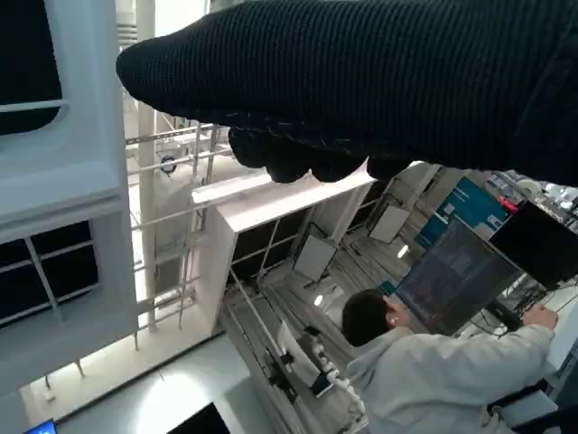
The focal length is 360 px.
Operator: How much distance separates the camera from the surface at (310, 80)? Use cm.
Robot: That's 6.3cm.
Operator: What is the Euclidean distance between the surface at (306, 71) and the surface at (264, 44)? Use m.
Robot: Around 0.010m, point to point.
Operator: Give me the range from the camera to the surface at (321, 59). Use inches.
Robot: About 2.4in.
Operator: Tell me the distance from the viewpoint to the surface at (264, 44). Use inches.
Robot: Around 2.6in.
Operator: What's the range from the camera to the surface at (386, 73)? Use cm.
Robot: I'd say 5.7cm.
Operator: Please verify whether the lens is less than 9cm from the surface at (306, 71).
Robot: Yes.
